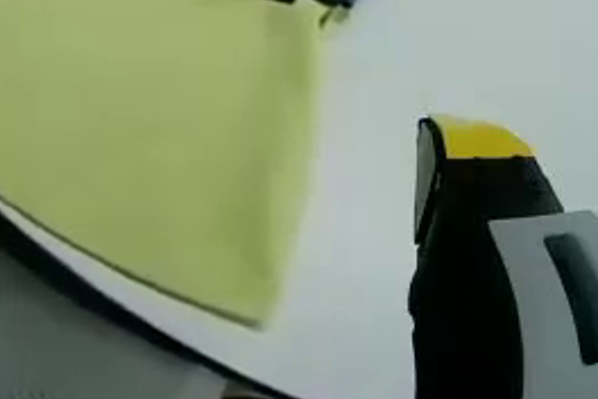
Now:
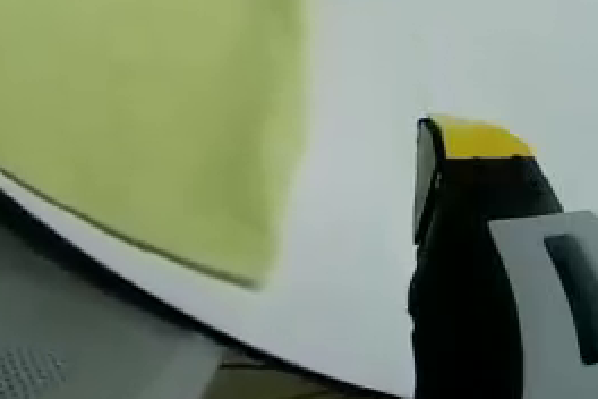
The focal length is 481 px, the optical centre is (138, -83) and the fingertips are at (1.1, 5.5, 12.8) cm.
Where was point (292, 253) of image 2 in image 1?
[296, 294]
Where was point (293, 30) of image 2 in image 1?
[304, 93]
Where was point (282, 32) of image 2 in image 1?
[293, 95]
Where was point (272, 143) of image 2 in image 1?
[280, 196]
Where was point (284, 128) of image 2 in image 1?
[292, 182]
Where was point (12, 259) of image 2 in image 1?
[24, 290]
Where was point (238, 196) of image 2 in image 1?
[246, 243]
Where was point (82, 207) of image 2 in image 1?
[95, 247]
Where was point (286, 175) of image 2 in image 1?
[293, 225]
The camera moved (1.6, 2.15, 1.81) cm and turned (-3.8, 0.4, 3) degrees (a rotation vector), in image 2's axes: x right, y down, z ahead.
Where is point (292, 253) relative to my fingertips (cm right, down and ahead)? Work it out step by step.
Match in image 1: (296, 294)
Lens distortion: too large to triangulate
Depth ≈ 17.6 cm
Right of the camera ≈ 7.2 cm
Down from the camera ≈ 15.7 cm
From the fingertips = (right, down, depth) − fingertips = (7.2, 15.7, 17.6) − (1.1, 5.5, 12.8) = (6.1, 10.2, 4.8) cm
Is that point where the fingertips would close? no
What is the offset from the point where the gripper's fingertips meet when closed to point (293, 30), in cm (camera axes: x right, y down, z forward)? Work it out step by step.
Match in image 1: (304, 93)
Lens distortion: too large to triangulate
Depth ≈ 26.7 cm
Right of the camera ≈ 9.1 cm
Down from the camera ≈ 6.7 cm
From the fingertips = (right, down, depth) − fingertips = (9.1, 6.7, 26.7) − (1.1, 5.5, 12.8) = (8.0, 1.2, 13.9) cm
Is that point where the fingertips would close? no
